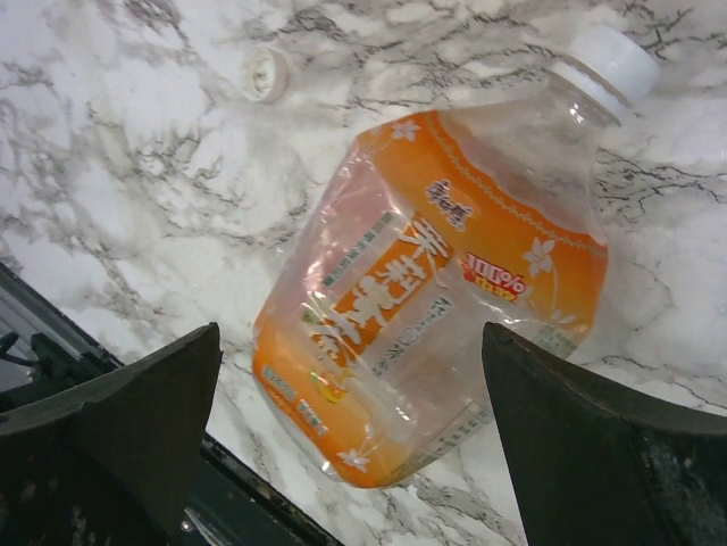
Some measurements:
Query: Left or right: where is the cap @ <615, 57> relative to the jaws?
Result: right
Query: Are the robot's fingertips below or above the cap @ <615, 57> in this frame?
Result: below
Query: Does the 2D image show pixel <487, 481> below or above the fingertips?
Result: below
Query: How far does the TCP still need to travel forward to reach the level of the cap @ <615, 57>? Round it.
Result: 5 cm
